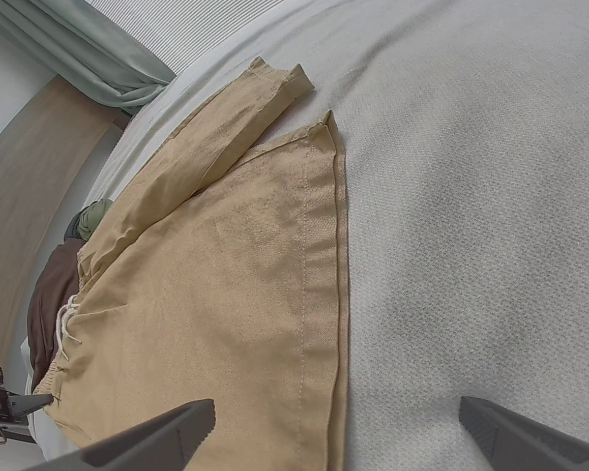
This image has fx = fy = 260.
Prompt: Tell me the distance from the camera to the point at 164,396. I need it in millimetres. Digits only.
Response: 159

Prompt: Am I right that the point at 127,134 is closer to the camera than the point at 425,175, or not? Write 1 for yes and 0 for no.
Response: 0

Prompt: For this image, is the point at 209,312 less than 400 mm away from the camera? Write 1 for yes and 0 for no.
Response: 1

